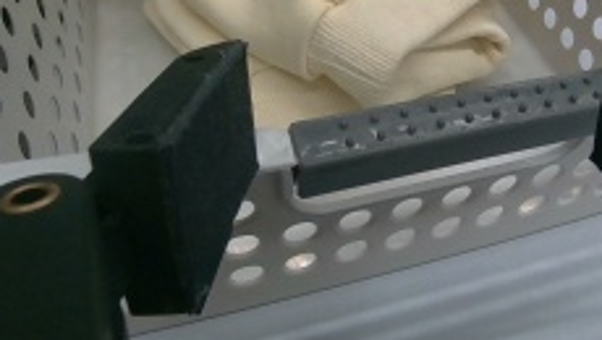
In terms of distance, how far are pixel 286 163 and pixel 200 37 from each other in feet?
0.413

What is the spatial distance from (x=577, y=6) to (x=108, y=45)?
0.201 metres

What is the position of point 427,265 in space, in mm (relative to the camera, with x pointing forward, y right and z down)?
(185, 42, 31)

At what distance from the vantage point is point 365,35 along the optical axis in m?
0.175

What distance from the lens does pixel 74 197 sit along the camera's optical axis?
3.00 inches

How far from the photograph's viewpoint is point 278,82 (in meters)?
0.197

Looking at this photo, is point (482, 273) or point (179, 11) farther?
point (179, 11)

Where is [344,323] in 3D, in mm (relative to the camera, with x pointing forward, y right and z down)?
(174, 13, 45)

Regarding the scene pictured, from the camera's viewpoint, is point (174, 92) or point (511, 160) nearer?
point (174, 92)

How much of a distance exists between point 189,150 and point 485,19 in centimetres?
15.9

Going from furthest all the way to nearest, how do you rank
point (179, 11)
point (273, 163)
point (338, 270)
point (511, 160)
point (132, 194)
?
point (179, 11)
point (338, 270)
point (511, 160)
point (273, 163)
point (132, 194)

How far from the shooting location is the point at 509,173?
15.3 cm

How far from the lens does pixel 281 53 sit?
7.34 inches

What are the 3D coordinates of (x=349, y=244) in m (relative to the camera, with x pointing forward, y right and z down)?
(0.168, 0.015, 0.022)

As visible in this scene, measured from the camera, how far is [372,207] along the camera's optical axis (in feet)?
0.490

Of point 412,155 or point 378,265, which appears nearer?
point 412,155

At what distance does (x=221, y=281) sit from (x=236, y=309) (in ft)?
0.067

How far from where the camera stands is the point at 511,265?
0.183 metres

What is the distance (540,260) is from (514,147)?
80 mm

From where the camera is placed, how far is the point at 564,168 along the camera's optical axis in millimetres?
160

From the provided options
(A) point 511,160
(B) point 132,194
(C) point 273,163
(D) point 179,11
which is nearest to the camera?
(B) point 132,194

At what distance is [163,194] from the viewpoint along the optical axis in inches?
3.05

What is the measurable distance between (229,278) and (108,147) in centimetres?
8.8
